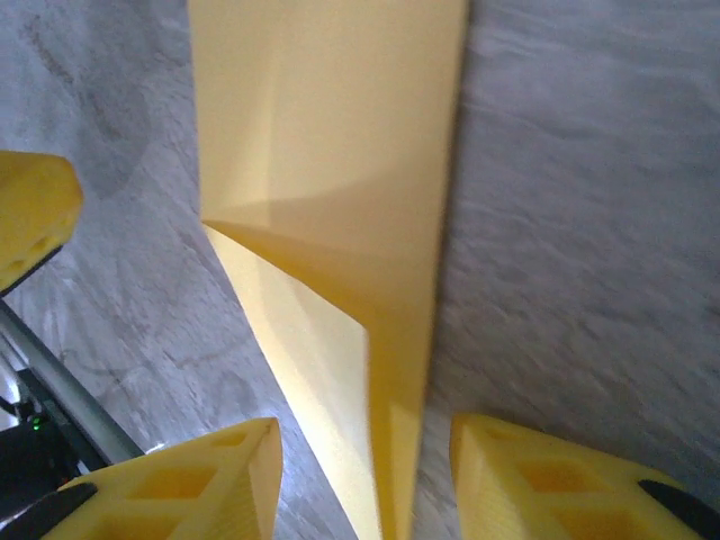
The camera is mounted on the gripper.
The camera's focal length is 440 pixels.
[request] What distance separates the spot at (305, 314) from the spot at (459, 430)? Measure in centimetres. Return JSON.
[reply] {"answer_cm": 5.5}
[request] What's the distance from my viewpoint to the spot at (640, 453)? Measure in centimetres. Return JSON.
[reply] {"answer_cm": 7.5}
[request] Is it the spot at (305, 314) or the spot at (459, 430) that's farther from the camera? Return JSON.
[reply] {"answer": "spot at (305, 314)"}
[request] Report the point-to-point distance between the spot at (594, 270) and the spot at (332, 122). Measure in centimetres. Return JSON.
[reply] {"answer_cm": 6.8}
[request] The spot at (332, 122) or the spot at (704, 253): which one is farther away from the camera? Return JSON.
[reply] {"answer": "spot at (332, 122)"}
